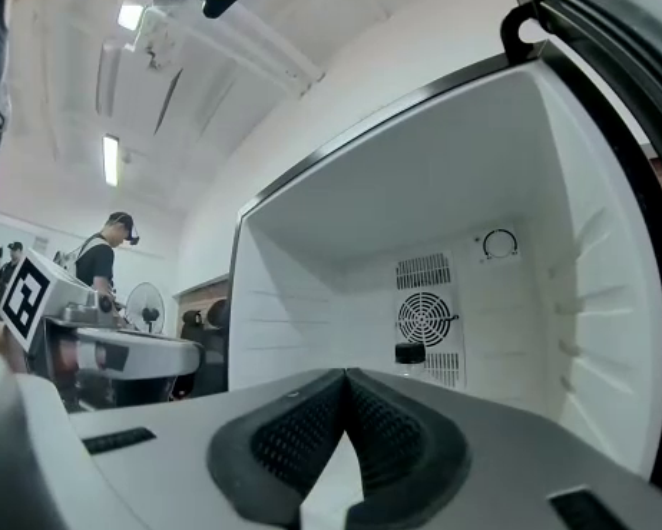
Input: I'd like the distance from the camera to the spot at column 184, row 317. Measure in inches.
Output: 92.5 inches or so.
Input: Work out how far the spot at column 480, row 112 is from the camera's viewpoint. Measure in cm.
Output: That's 12.0 centimeters.
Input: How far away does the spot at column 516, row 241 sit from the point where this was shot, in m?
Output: Somewhere near 0.233 meters.
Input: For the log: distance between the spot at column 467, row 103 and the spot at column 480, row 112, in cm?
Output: Roughly 1.3 centimeters in a straight line.
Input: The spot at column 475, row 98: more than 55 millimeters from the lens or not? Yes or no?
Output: yes
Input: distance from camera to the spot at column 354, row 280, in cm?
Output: Estimated at 41.8 centimeters.
